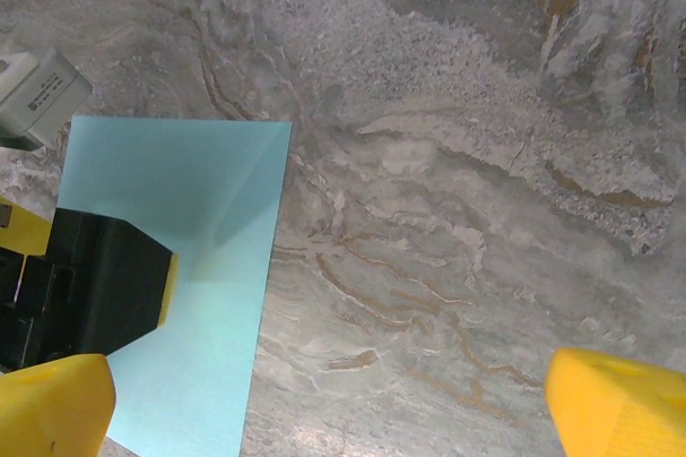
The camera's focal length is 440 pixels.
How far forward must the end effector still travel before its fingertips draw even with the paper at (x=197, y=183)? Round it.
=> Roughly 0.16 meters.
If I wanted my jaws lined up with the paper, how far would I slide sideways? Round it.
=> Best guess: 0.07 meters left.
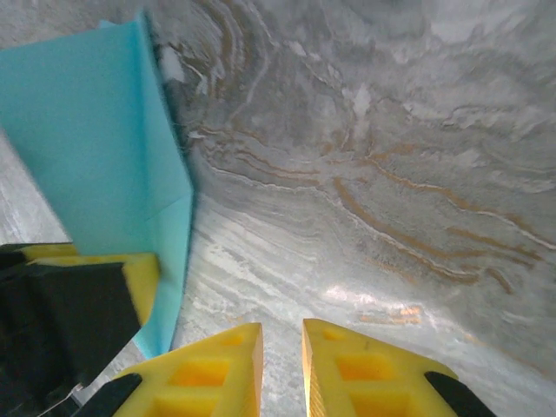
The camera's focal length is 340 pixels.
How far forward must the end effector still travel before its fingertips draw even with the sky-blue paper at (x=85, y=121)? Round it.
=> Roughly 0.09 meters.
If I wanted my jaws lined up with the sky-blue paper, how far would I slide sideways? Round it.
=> Best guess: 0.09 meters left.
